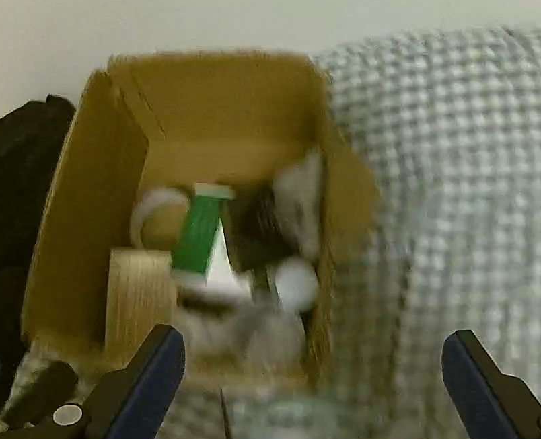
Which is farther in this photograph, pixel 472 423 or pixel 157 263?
pixel 157 263

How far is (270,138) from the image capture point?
0.44m

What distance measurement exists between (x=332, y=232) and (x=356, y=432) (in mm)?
183

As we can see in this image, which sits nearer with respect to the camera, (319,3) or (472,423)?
(472,423)

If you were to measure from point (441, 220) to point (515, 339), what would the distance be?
0.14 m

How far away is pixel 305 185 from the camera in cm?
32.8

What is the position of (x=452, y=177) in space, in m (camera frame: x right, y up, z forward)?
(0.182, 0.042, 0.386)

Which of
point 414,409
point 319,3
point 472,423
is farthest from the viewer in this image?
point 319,3

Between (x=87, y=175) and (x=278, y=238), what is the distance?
0.19m

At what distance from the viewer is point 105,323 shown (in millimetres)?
362

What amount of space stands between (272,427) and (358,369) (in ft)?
0.31

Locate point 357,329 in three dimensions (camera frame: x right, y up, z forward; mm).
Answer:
(81, -103, 374)

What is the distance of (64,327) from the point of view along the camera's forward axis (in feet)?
1.05

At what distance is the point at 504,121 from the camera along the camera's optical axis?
36.6cm

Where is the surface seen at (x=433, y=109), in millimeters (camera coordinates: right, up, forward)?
(172, 118, 407)

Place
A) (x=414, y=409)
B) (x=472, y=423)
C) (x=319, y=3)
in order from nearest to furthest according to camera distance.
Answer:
(x=472, y=423)
(x=414, y=409)
(x=319, y=3)

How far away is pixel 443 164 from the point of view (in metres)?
0.39

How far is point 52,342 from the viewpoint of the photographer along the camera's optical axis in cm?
28.7

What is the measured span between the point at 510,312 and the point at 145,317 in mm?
324

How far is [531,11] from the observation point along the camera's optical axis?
13.97 inches

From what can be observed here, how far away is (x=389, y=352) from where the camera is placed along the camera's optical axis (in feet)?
1.15

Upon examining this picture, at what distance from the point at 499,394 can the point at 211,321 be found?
0.922ft
